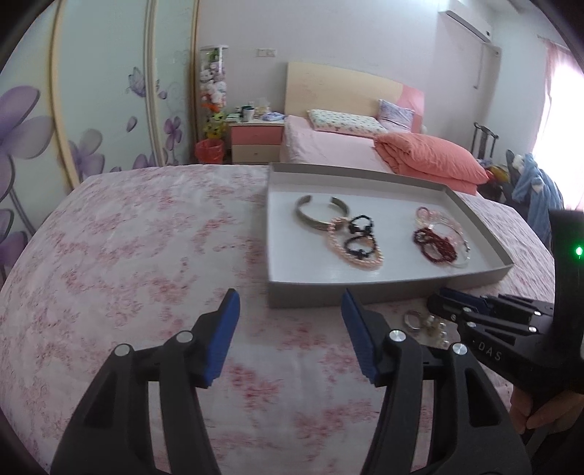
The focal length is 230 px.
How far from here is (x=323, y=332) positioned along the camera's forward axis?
6.42 inches

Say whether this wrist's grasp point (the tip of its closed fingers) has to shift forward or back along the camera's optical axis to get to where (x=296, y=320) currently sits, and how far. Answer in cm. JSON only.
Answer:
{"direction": "forward", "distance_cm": 3.9}

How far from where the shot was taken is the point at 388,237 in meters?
0.256

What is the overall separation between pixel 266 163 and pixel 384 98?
138.2 cm

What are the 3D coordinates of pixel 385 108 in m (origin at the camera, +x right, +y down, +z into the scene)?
(0.923, -1.270, 1.786)

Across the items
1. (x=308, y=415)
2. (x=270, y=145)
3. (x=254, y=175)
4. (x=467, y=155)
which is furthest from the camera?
(x=270, y=145)

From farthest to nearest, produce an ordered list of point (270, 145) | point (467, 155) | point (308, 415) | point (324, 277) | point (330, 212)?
point (270, 145), point (467, 155), point (330, 212), point (324, 277), point (308, 415)

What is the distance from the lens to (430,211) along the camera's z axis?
295 mm

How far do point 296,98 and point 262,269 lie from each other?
6.811 feet

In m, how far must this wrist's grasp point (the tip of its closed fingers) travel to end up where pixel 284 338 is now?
0.049

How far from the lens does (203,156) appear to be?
172.0cm

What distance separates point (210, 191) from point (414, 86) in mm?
2581

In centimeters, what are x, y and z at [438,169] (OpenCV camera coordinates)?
(83.7, -39.2, 103.1)

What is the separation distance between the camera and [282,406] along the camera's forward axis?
0.118 m

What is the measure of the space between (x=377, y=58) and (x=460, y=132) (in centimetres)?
148.7

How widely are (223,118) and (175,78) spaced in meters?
0.612

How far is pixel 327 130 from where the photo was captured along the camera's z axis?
1613mm

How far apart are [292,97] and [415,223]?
198.4 cm

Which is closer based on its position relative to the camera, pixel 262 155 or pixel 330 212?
pixel 330 212

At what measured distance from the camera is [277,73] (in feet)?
5.494

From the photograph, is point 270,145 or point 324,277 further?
point 270,145

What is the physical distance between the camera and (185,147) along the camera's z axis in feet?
5.772

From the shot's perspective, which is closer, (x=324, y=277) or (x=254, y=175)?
(x=324, y=277)

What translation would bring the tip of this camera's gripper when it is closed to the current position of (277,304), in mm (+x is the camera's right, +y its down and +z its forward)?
(-11, 17, 40)

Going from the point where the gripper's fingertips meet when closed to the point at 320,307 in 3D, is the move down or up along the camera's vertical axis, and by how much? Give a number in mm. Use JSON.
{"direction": "down", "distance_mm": 23}

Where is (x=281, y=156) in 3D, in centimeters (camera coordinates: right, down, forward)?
(-7.3, -65.1, 171.6)

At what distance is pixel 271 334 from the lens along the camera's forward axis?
158 millimetres
